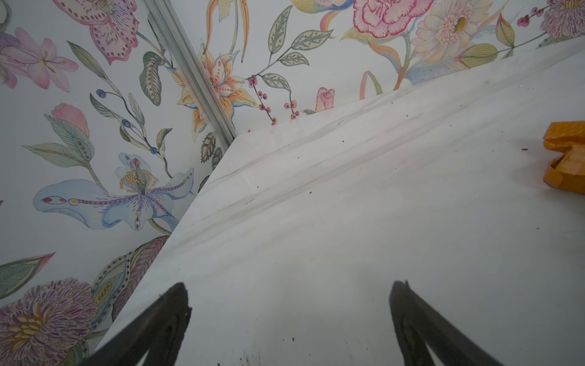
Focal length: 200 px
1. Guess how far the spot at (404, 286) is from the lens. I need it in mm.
~87 mm.
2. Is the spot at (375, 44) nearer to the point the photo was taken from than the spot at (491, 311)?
No.
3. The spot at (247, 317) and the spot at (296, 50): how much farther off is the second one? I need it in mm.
~266 mm.
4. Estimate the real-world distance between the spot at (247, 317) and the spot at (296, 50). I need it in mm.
~465 mm.
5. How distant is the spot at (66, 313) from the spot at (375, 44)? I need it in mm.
~626 mm.
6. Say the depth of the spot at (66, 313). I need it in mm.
~240 mm.
